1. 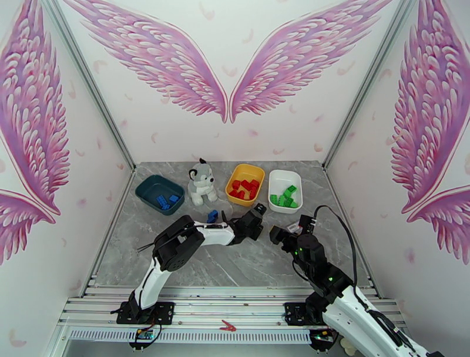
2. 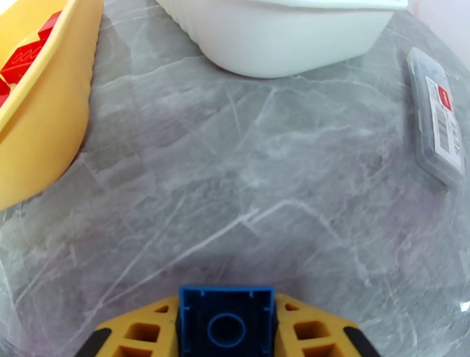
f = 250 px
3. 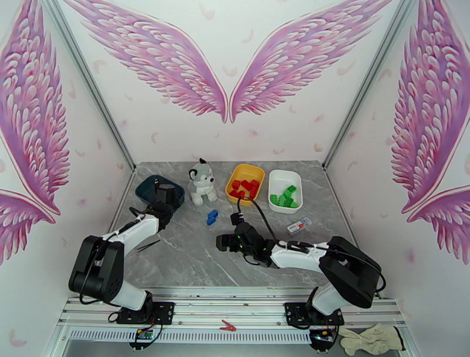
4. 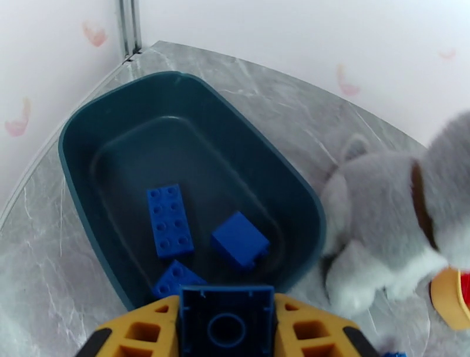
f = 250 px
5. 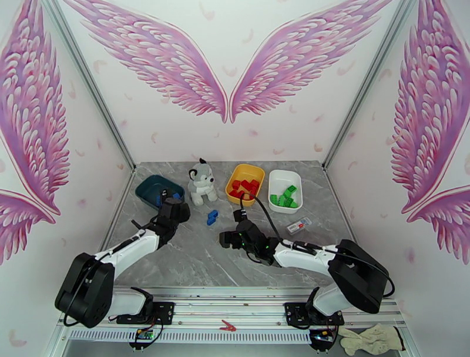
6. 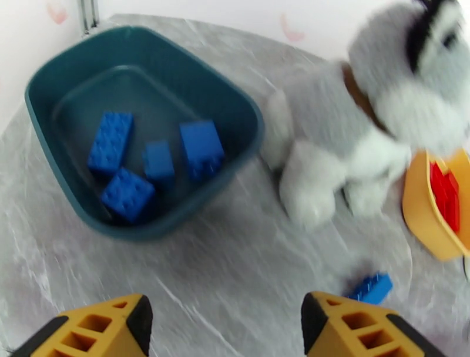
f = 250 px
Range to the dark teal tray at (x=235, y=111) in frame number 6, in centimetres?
21.4
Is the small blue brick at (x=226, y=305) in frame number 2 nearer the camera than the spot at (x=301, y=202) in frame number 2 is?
yep
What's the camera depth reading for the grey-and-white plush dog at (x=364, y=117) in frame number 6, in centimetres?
14.4
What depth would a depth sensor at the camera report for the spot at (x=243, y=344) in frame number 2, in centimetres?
6.9
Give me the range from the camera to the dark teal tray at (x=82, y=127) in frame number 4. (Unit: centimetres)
21.7
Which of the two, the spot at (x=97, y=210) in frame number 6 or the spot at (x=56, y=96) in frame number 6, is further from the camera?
spot at (x=56, y=96) in frame number 6
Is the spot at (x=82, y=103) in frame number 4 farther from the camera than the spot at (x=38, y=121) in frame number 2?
yep
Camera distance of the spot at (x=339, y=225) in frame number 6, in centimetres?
23.7
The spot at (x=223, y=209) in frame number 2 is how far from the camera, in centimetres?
10.9
